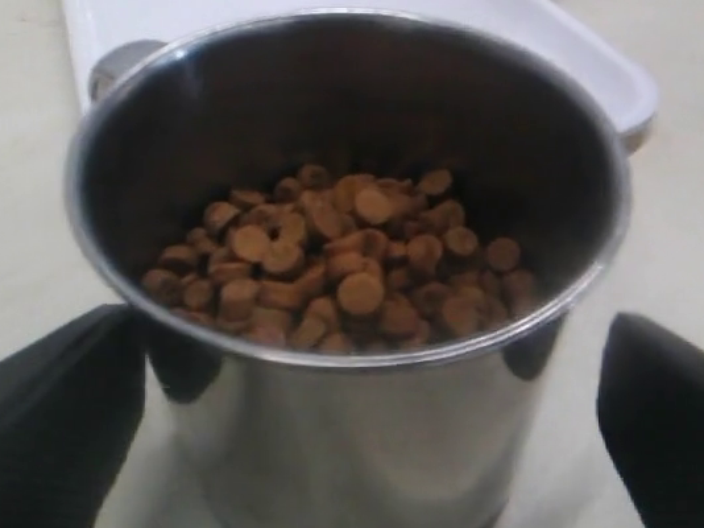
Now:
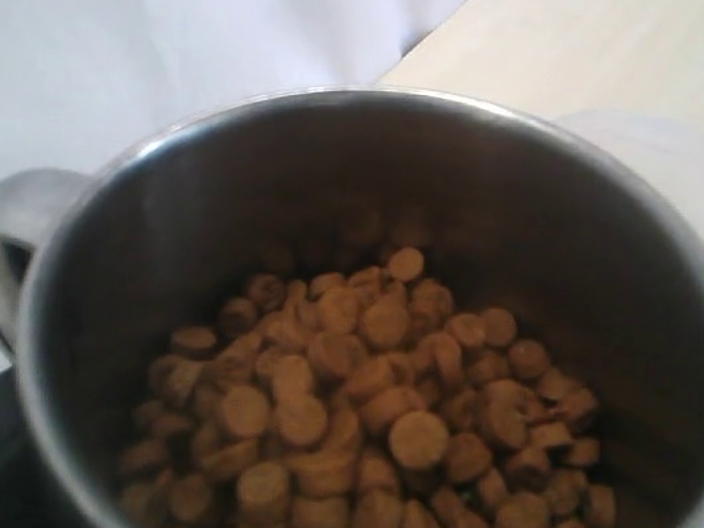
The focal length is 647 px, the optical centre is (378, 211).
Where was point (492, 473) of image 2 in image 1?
on the gripper
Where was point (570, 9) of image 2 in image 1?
out of view
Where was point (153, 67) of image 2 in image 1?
out of view
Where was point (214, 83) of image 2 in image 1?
out of view
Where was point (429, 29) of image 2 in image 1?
out of view
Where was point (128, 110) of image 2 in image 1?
out of view
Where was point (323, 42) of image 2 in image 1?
out of view
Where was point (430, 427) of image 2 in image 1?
on the gripper
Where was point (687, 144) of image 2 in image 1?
out of view
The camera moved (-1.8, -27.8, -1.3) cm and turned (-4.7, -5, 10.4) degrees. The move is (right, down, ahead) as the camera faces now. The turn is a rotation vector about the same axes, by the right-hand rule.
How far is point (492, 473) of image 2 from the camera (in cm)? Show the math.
Match in image 1: it moves with the camera, so can't triangulate
Depth ≈ 6.6 cm
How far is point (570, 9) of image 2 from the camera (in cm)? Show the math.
Match in image 1: out of view, so can't triangulate
Depth ≈ 55.3 cm
